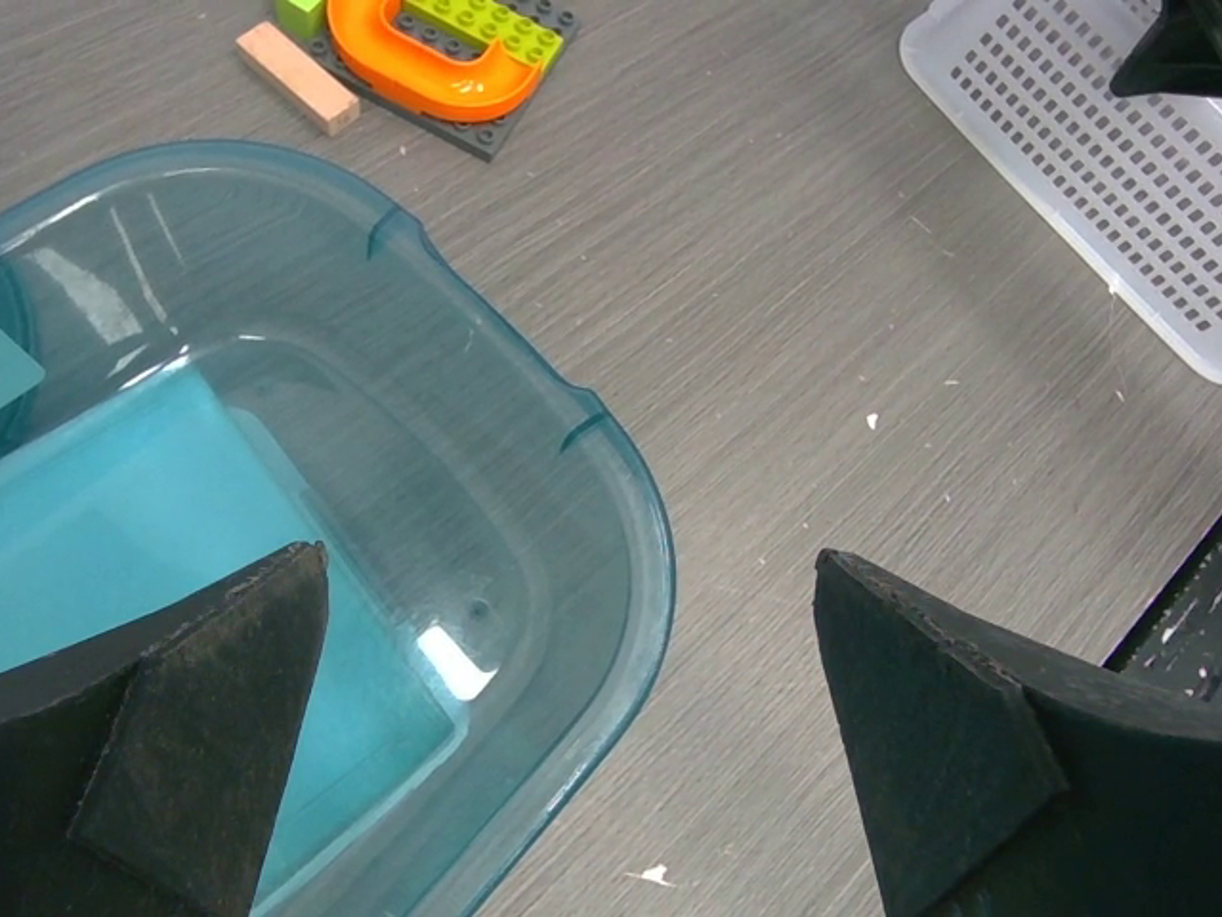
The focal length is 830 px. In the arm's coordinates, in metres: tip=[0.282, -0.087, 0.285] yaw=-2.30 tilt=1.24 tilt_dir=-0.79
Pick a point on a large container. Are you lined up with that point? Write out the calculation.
Large container: at (270, 390)
Where the gripper would land if lowered straight down: (479, 695)
Offset right in the image ≈ -0.102 m
Offset up in the image ≈ 0.123 m
Image right, in the arm's axes = (cos(yaw), sin(yaw)) = (cos(-2.30), sin(-2.30)) = (-0.666, -0.746)
Image up, in the arm's axes = (-sin(yaw), cos(yaw)) = (0.746, -0.666)
Move = offset right × image right + offset up × image up = -0.102 × (-0.666, -0.746) + 0.123 × (0.746, -0.666) = (0.160, -0.006) m
Target = tip + move = (0.282, -0.087) + (0.160, -0.006) = (0.442, -0.093) m
Length of the move = √(0.160² + (-0.006)²) = 0.160 m
Lined up (within 0.02 m)? 0.160 ≥ 0.02, so no
